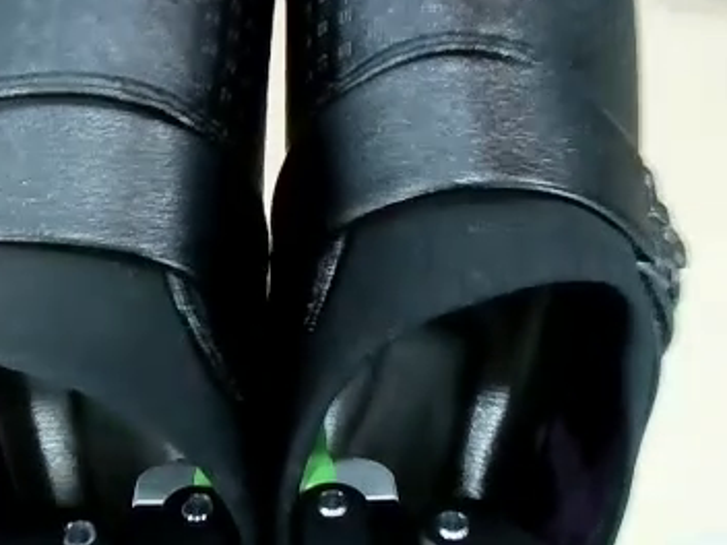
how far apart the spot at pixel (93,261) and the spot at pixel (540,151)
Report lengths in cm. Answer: 7.2
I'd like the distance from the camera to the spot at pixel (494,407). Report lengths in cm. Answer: 14.8
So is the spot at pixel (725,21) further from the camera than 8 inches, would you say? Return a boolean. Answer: true
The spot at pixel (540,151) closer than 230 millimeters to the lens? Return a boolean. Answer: true
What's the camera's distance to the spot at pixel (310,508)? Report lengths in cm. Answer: 11.8
